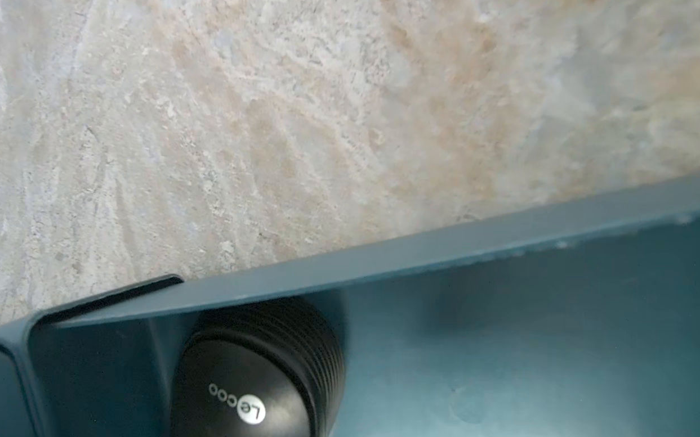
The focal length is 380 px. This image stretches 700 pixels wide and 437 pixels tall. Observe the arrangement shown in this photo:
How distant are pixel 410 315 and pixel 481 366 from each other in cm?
2.7

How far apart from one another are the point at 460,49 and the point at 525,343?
8.9cm

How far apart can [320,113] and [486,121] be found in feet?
0.177

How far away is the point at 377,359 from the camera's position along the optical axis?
0.141 m

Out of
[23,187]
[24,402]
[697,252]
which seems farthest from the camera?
[23,187]

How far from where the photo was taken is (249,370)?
4.50 inches

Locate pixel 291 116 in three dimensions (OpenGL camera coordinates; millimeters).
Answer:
(-23, 36, -145)

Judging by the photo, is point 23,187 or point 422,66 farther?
point 23,187

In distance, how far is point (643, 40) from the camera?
12.4cm

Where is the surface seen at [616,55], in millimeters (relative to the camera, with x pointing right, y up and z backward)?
(70, 40, -126)

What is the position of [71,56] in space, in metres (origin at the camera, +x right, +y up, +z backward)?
(-0.134, 0.074, -0.166)

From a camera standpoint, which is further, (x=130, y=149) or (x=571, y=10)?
(x=130, y=149)

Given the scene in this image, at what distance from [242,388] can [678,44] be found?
150 mm

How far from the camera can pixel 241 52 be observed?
0.148m

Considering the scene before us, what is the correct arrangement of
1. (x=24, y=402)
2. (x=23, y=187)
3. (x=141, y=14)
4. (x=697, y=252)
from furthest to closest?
(x=23, y=187)
(x=141, y=14)
(x=697, y=252)
(x=24, y=402)

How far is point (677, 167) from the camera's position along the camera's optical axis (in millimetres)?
124

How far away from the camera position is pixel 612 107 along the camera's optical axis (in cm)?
12.6

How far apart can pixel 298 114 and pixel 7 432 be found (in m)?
0.126

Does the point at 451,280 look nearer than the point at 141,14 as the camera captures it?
Yes

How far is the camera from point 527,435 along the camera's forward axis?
13.3 cm

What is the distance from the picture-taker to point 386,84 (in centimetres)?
13.8

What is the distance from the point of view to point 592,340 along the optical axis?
128 millimetres

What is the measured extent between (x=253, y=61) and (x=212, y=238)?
0.224 ft
